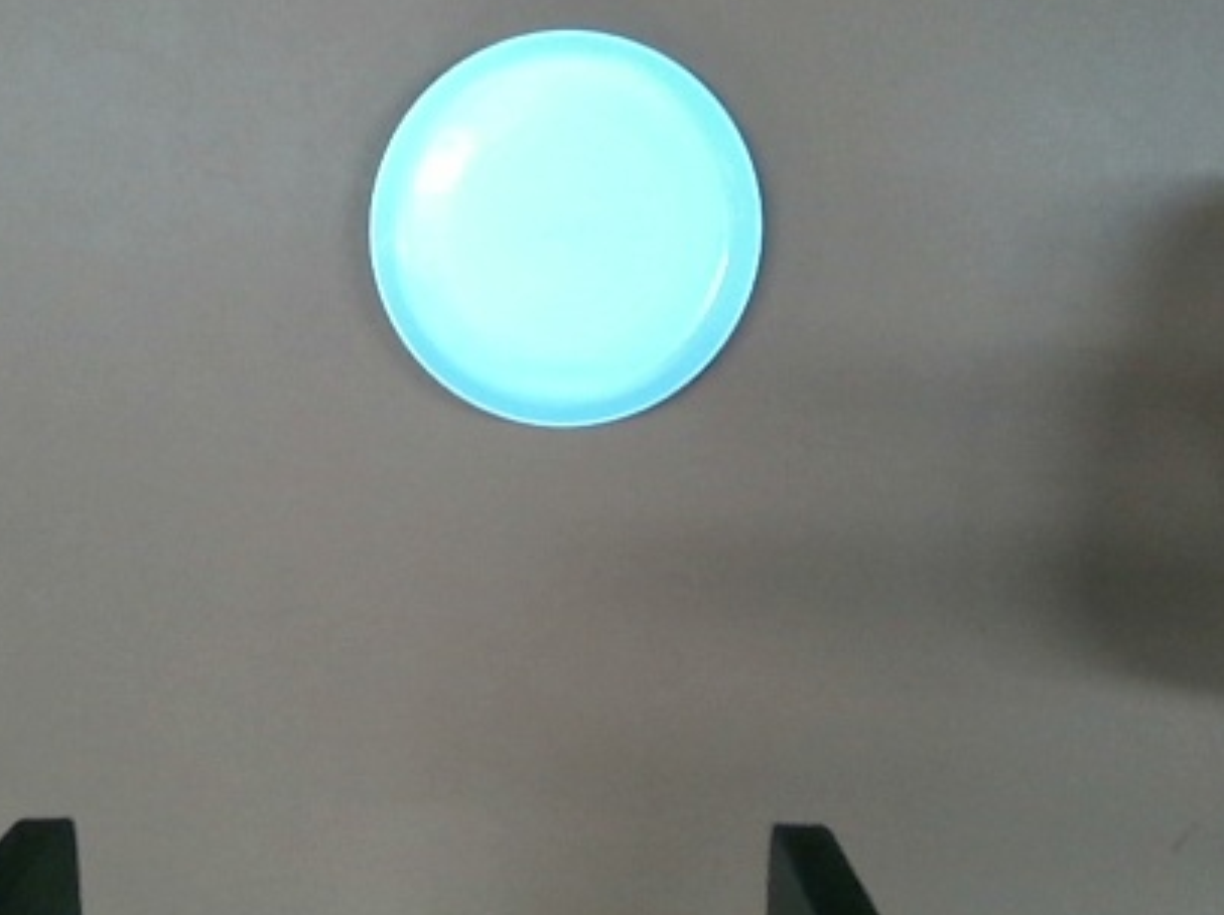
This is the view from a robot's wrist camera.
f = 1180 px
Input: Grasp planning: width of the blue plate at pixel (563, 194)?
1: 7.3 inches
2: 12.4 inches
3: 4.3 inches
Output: 1
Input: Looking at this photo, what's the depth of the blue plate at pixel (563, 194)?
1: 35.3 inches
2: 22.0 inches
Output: 2
